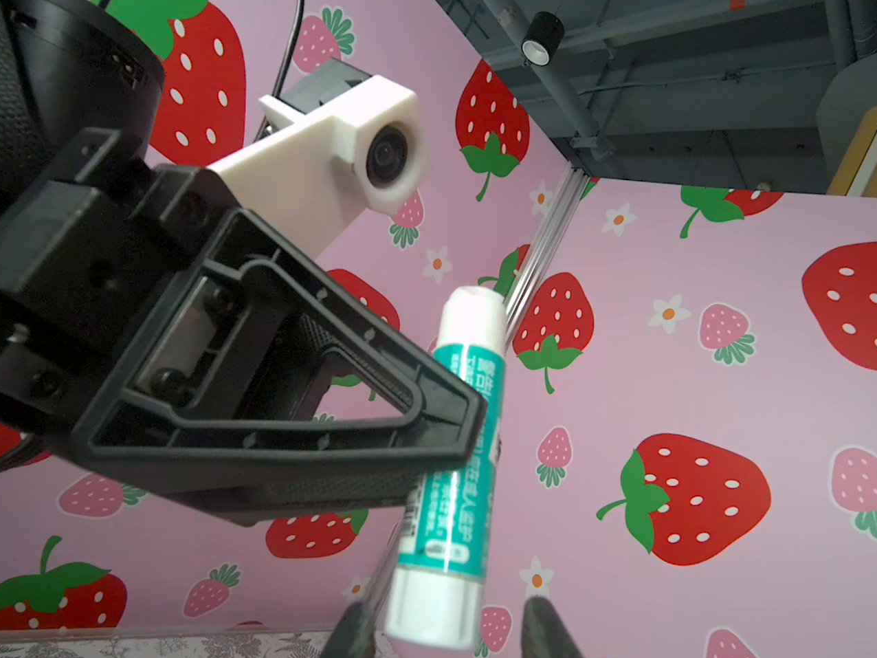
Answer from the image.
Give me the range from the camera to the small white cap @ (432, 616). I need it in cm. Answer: Looks like 8.8 cm.
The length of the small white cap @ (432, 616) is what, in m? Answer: Looks like 0.018 m.
